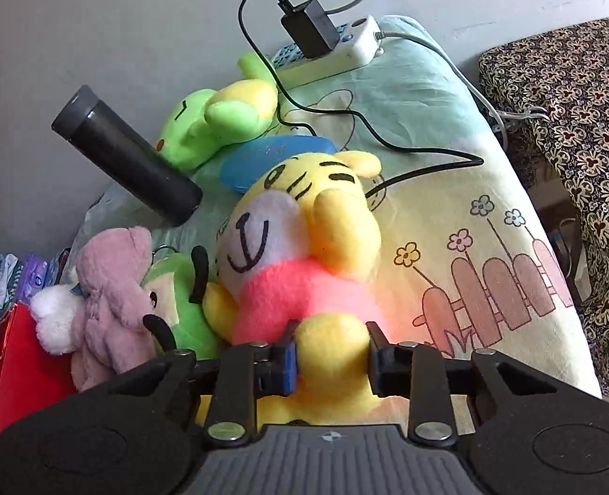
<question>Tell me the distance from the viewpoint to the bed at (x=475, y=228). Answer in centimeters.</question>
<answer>About 21.6 centimeters</answer>
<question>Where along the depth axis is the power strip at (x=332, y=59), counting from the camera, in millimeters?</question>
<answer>About 389 millimeters</answer>
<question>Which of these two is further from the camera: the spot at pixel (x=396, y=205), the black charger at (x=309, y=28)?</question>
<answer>The black charger at (x=309, y=28)</answer>
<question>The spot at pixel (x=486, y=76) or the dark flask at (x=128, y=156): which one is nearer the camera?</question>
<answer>The dark flask at (x=128, y=156)</answer>
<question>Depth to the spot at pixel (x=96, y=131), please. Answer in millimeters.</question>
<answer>About 317 millimeters</answer>
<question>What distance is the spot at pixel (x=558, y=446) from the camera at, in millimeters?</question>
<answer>About 42 millimeters</answer>
